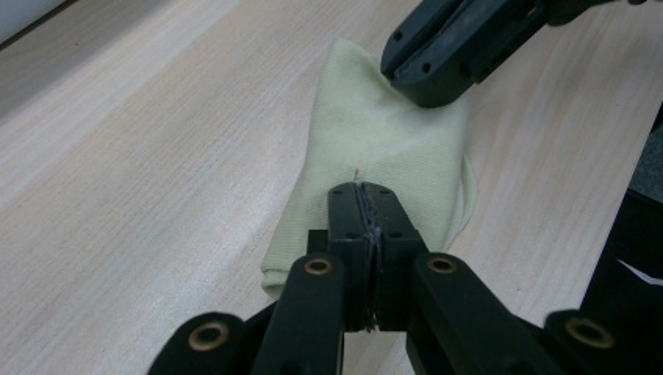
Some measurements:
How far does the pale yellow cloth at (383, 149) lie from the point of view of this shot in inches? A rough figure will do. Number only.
4
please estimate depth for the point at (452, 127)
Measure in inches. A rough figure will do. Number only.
4
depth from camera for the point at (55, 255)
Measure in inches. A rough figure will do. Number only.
5
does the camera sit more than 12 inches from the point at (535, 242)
Nope.
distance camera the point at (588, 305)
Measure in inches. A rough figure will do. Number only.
9
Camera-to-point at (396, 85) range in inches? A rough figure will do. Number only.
4
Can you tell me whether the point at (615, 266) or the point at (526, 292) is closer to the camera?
point at (526, 292)
